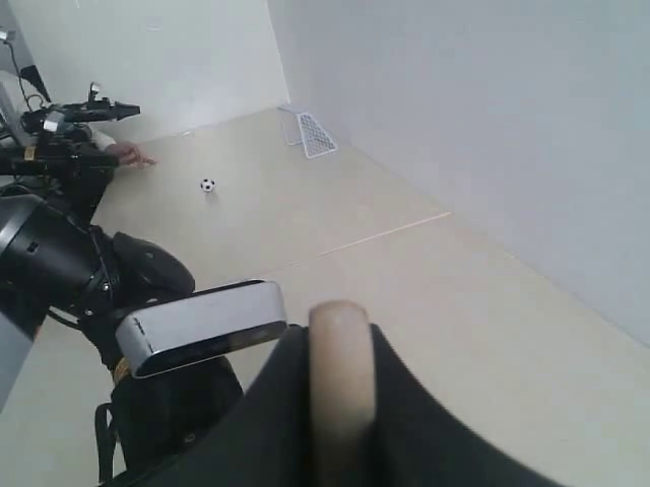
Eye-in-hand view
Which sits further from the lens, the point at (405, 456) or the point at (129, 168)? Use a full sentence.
When the point at (129, 168) and the point at (405, 456) are compared by camera distance, the farther is the point at (129, 168).
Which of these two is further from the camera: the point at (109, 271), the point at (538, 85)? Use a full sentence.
Between the point at (109, 271) and the point at (538, 85), the more distant from the lens is the point at (538, 85).
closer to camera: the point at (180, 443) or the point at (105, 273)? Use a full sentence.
Comparing the point at (180, 443) and the point at (105, 273), the smaller distance from the camera belongs to the point at (180, 443).
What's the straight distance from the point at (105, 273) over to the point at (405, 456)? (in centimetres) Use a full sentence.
The Euclidean distance from the point at (105, 273) to the point at (405, 456) measures 29.9 cm.
